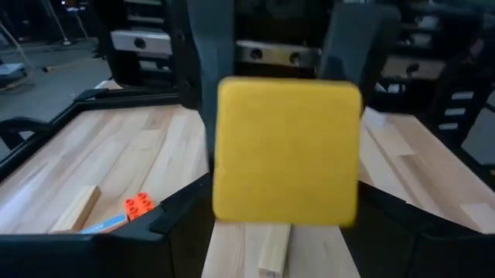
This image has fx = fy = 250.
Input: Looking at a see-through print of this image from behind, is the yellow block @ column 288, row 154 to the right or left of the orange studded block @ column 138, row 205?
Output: left
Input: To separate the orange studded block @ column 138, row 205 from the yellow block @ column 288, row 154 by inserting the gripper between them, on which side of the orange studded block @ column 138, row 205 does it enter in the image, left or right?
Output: right
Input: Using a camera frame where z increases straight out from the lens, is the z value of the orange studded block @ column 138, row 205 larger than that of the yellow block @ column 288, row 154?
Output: yes
